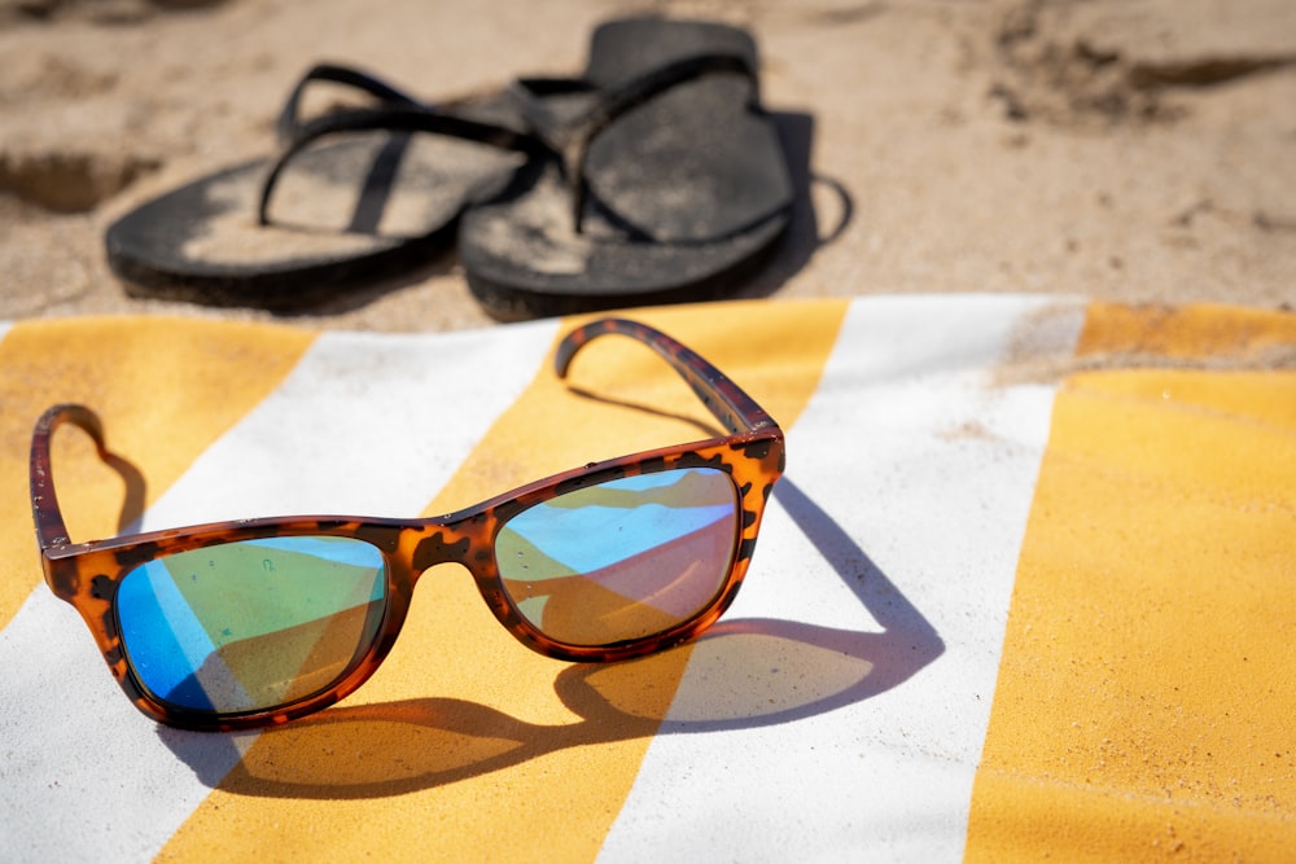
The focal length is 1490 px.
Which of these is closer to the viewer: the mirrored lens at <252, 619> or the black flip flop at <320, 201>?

The mirrored lens

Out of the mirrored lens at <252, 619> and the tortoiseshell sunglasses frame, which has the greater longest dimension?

The tortoiseshell sunglasses frame

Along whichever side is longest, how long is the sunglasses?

141 mm

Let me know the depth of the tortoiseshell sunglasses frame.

300 mm

